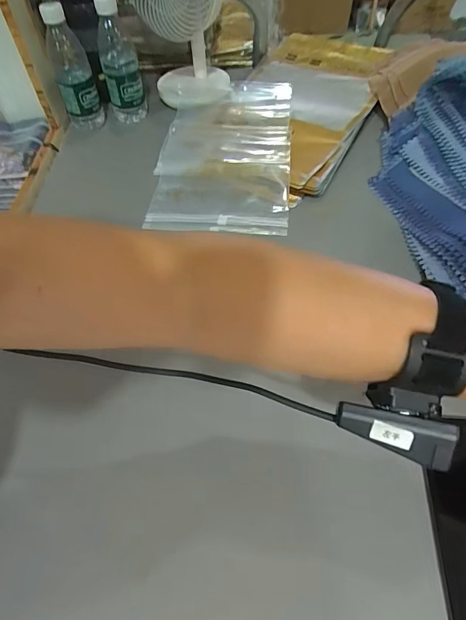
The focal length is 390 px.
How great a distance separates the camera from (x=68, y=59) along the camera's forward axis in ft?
2.069

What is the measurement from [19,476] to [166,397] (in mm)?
149

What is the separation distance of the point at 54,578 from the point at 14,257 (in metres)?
0.266

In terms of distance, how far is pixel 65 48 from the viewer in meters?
0.619

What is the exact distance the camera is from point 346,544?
30.7 centimetres

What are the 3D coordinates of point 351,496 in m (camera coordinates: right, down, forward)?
(0.101, 0.160, 0.328)

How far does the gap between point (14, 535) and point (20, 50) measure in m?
0.669

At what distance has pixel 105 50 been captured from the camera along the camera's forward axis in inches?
24.98

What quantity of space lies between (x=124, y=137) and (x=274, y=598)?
0.687 meters

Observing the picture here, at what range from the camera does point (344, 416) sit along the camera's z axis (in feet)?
0.792

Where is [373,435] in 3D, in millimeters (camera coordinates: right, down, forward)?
(87, 78, 236)

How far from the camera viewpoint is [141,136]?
2.215 feet

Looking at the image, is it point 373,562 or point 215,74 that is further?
point 215,74

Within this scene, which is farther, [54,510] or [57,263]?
[54,510]

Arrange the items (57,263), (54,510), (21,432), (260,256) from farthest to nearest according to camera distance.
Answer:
(21,432) → (54,510) → (260,256) → (57,263)

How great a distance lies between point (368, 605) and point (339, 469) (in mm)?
98

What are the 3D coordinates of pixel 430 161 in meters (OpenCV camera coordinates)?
(0.263, -0.197, 0.526)

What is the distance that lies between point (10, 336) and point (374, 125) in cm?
66.4

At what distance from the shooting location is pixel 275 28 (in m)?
0.976

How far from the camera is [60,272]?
186 mm

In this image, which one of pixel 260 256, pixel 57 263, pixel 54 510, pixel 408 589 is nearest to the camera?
pixel 57 263

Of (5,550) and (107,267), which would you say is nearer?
(107,267)

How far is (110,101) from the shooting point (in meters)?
0.708
